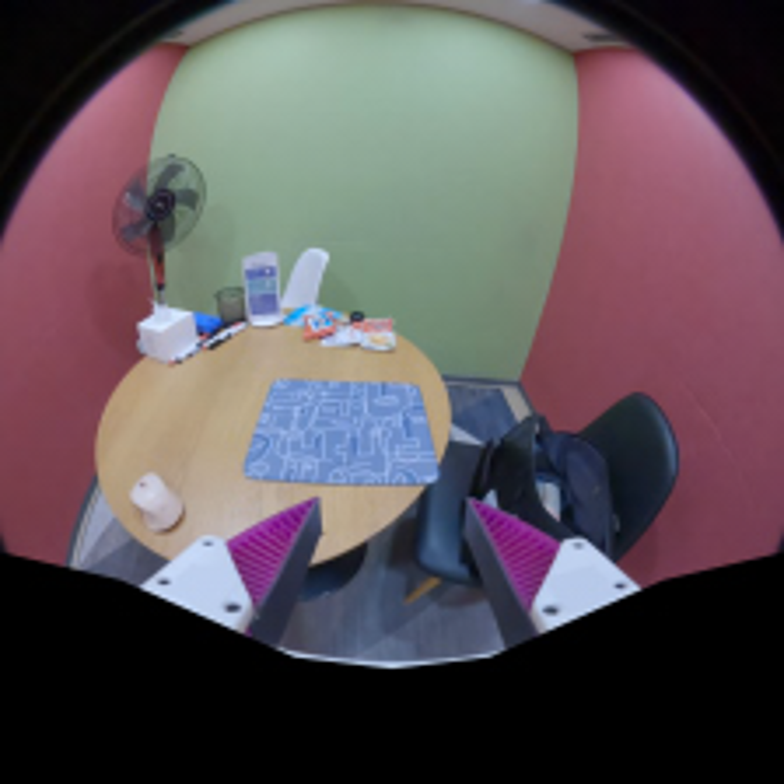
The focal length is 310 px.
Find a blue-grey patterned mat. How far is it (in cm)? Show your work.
Location: (344, 432)
Endpoints: (258, 430), (429, 436)
Apparent size = √((429 - 258)² + (436 - 430)²) = 171 px
True size ≈ 29.6 cm
Depth = focal length · true size / apparent size = 310 · 29.6 / 171 = 53.7 cm
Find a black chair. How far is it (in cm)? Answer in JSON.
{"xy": [645, 460], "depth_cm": 50.8}
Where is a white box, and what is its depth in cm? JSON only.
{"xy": [166, 334], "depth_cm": 57.7}
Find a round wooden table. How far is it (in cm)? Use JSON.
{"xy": [176, 439], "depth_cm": 44.1}
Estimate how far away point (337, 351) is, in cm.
72.0
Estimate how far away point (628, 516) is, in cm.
50.5
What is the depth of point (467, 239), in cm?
140.3
